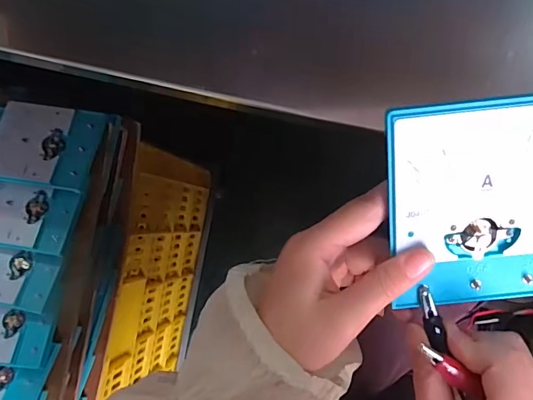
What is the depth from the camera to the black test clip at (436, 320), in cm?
25.5
